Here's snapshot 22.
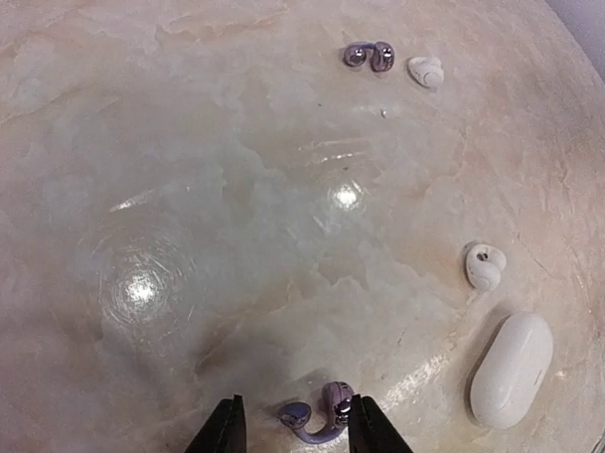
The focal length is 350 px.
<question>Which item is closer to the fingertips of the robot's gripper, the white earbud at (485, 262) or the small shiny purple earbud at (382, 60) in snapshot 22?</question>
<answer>the white earbud</answer>
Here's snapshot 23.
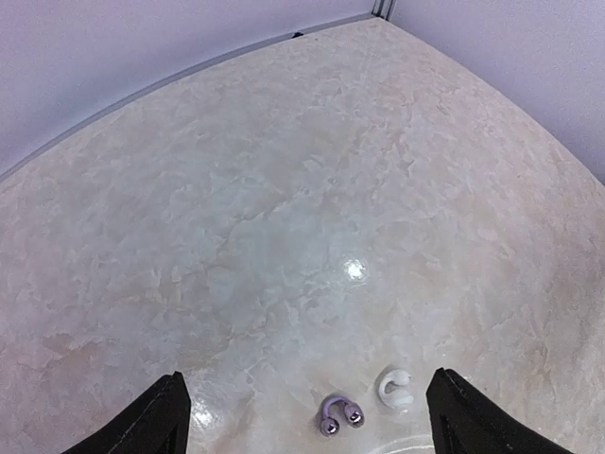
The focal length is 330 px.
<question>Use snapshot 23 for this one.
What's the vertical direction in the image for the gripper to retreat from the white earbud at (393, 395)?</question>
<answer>up</answer>
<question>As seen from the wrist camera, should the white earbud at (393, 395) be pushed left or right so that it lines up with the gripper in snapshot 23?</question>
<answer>left</answer>
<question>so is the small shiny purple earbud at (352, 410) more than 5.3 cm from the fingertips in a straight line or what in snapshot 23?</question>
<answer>yes</answer>
